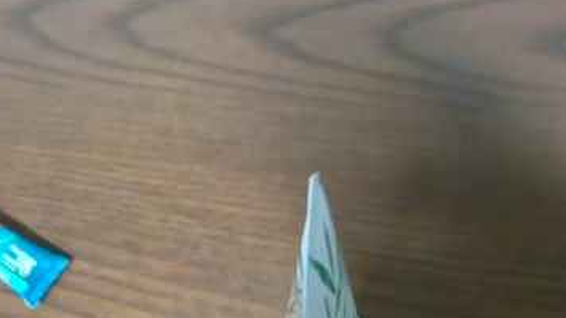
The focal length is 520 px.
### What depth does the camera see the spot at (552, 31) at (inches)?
14.5

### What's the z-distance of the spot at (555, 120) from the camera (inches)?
13.3

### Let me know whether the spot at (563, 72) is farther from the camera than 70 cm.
no

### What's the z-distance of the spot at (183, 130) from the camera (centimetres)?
35.4

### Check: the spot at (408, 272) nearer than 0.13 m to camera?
no

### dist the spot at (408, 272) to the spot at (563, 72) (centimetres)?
17.3

